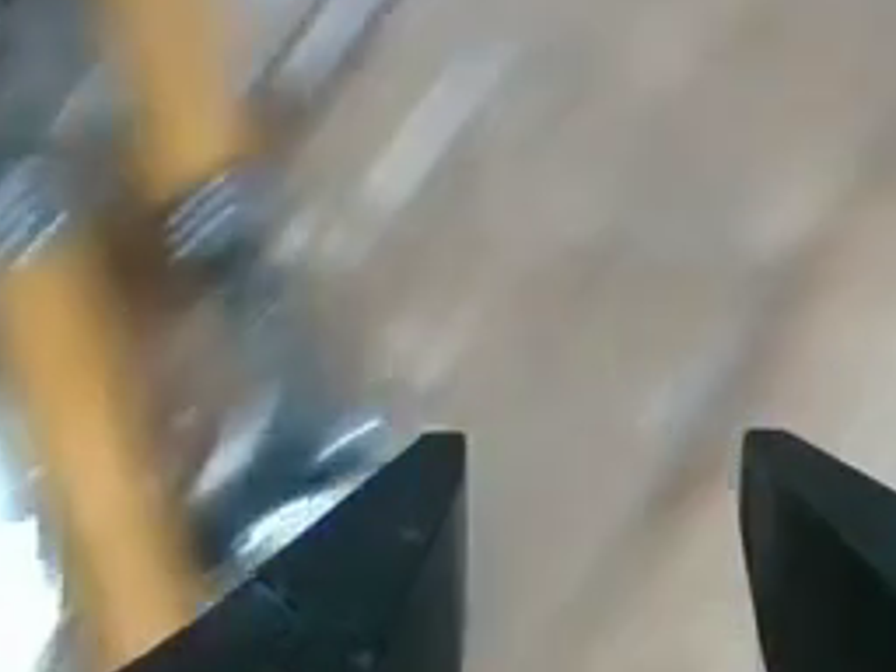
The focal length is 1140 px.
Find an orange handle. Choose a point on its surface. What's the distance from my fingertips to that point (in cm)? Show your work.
Where the fingertips would meet: pixel (616, 487), depth ≈ 11.0 cm
Orange handle: pixel (57, 309), depth ≈ 16.7 cm
Ahead = object depth - fingertip depth = 16.7 - 11.0 = 5.7 cm
Right of the fingertips ≈ -7.7 cm
Down from the fingertips ≈ -1.6 cm
Distance = √(ahead² + right² + down²) = √(5.7² + (-7.7)² + (-1.6)²) = 9.7 cm
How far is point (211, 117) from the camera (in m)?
0.18
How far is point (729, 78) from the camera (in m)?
0.22
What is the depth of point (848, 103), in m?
0.23
